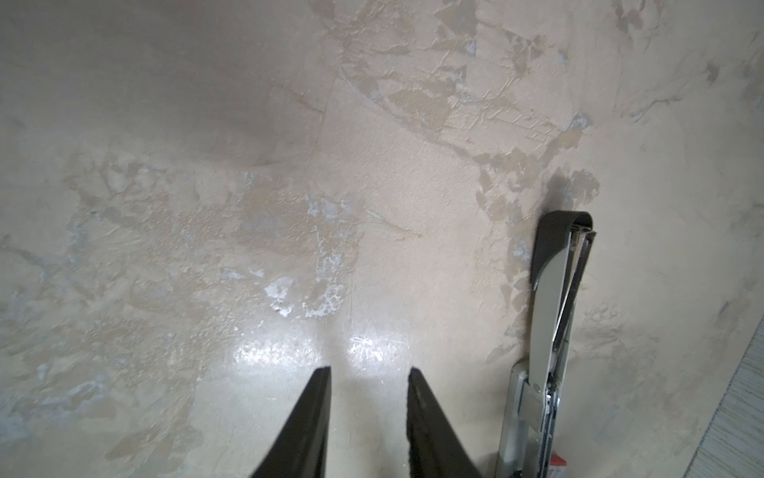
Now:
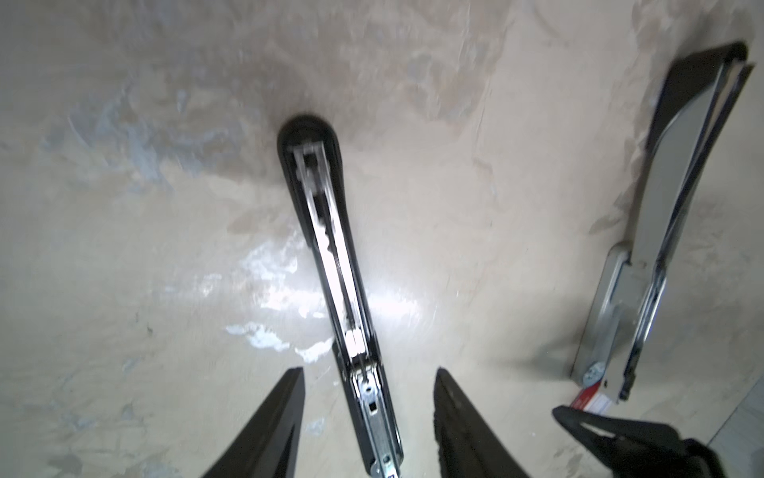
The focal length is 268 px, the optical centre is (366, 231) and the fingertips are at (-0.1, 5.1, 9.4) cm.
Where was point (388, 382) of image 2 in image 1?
out of view
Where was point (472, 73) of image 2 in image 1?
[333, 278]
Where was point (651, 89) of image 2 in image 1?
[513, 244]
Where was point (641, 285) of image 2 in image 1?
[539, 406]
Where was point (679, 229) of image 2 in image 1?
[563, 356]
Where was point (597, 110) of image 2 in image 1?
[464, 273]
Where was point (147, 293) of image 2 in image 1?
out of view
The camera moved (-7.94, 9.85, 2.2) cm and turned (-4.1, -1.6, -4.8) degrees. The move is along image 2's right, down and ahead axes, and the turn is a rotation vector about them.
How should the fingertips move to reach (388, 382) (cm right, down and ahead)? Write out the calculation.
In image 1: out of view, so can't triangulate
Depth ≈ 21.6 cm
Right of the camera ≈ 1.8 cm
Down from the camera ≈ 11.5 cm
From the fingertips = (right, down, depth) - fingertips = (1.8, 11.5, 21.6) - (-0.1, 5.1, 9.4) = (1.9, 6.4, 12.2) cm
Between the fingers? no
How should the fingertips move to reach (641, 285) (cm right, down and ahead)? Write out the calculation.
In image 1: (539, 406)
Lens distortion: small
Without the rotation = (539, 406) rotated by (4.1, 1.6, 4.8) degrees = (528, 396)
Parallax in x = 528 - 641 = -113 px
Pixels from centre = 528 - 366 = 162 px
Depth = (focal length * move right - pixels from centre * move ahead) / parallax = (268 * (-7.94) - 162 * 2.2) / (-113) = (-2127.92 - 356.4) / (-113) = -2484.32 / (-113) = 22.0 cm
Right of the camera ≈ 22.7 cm
Down from the camera ≈ 4.2 cm
From the fingertips = (right, down, depth) - fingertips = (22.7, 4.2, 22.0) - (-0.1, 5.1, 9.4) = (22.8, -0.9, 12.6) cm
Between the fingers? no
